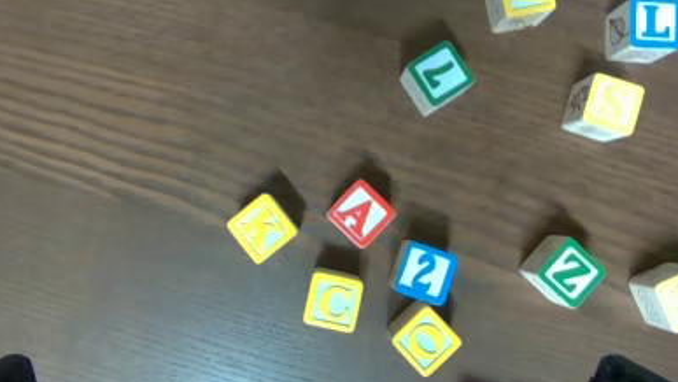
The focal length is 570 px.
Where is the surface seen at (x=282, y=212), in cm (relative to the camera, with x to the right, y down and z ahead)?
(-3.3, 1.3, 32.6)

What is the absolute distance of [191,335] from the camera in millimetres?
351

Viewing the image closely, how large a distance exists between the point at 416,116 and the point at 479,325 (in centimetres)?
13.5

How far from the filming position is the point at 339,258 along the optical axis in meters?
0.356

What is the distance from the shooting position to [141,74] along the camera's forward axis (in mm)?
358

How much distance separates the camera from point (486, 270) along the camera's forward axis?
1.178 ft

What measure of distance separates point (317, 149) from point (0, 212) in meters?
0.206

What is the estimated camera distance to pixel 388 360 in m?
0.354

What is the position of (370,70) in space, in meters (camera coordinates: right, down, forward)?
(0.019, -0.076, 0.363)

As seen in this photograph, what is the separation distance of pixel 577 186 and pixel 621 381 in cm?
29.5

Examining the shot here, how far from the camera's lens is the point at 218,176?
0.356 meters

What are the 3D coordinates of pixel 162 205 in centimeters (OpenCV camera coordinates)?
(-11.2, 0.9, 35.4)

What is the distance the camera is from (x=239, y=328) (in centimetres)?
35.2

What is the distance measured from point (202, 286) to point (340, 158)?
0.118m

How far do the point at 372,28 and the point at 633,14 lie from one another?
6.00 inches

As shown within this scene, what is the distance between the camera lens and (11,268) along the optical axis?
0.349 metres

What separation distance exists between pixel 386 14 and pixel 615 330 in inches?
9.57

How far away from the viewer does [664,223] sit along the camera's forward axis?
364 mm
